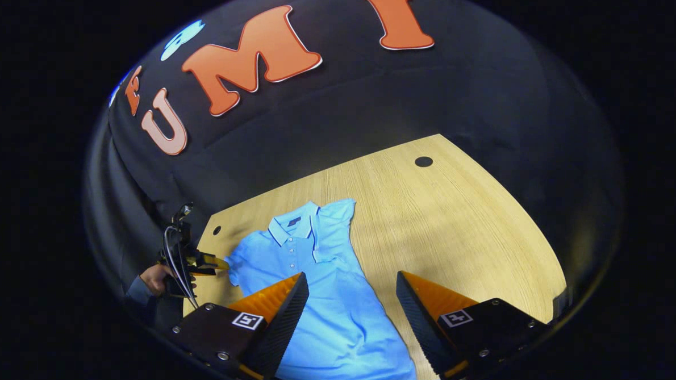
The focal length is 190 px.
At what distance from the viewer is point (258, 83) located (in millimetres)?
364

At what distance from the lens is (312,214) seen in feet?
1.505

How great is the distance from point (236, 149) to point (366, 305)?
1.960 ft

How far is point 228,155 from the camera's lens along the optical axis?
52.8cm

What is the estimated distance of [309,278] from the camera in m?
0.323

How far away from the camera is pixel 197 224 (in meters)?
0.674

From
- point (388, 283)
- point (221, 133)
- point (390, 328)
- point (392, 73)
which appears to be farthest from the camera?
point (221, 133)

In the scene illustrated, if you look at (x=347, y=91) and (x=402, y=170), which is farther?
(x=402, y=170)

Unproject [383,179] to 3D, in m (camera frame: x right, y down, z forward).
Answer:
(0.124, -0.034, 0.482)

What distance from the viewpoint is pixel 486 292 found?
6.60 inches

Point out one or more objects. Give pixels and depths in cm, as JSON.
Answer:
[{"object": "polo shirt", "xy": [318, 289], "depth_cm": 29.8}]

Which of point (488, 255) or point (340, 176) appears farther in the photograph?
point (340, 176)

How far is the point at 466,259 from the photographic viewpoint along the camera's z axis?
0.760 feet

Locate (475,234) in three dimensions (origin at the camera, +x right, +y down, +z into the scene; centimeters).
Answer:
(25.6, 9.1, 25.7)

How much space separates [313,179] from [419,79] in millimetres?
499

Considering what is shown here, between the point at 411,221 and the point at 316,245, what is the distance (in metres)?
0.210

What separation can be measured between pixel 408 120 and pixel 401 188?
262 millimetres

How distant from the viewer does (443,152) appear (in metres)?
0.472
